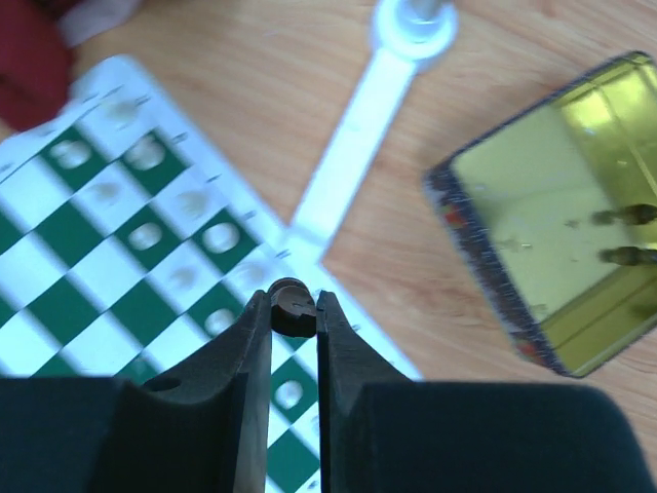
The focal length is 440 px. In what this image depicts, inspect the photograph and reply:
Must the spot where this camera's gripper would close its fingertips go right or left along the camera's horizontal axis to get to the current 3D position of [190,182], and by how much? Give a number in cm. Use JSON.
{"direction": "left", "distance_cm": 8.7}

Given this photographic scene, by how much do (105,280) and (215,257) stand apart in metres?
0.076

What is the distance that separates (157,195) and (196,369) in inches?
9.88

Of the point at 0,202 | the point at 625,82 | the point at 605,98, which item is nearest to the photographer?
the point at 0,202

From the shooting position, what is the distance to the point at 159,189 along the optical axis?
30.6cm

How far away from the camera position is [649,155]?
0.347m

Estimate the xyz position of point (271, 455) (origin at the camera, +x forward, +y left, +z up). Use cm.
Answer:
(31.2, 4.1, -14.8)

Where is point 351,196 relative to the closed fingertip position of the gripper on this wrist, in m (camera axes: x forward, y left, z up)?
(0.160, -0.026, 0.053)

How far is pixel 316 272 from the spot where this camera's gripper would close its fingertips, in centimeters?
17.2

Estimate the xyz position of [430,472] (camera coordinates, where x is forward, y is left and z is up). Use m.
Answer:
(0.030, -0.007, -0.015)

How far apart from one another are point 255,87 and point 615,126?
0.940 feet

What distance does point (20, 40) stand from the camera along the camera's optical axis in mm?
247

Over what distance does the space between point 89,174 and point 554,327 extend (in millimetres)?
360

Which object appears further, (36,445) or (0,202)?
(0,202)

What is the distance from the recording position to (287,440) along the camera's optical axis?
0.314 meters

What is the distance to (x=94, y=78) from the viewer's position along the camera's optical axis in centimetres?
30.1

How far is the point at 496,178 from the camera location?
1.124ft

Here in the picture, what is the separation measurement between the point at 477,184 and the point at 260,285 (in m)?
0.181

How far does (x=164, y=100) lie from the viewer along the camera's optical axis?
12.12 inches

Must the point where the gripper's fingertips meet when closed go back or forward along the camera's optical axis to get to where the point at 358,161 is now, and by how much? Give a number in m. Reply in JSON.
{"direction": "forward", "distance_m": 0.161}

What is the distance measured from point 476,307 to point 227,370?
294 millimetres

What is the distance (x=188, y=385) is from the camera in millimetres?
72

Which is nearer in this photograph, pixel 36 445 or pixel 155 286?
pixel 36 445

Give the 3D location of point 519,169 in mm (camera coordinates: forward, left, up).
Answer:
(346, -148, 59)

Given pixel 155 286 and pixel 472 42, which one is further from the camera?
pixel 472 42

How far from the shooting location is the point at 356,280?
0.328 metres

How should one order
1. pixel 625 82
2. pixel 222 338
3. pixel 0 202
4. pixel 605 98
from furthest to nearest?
pixel 605 98 → pixel 625 82 → pixel 0 202 → pixel 222 338
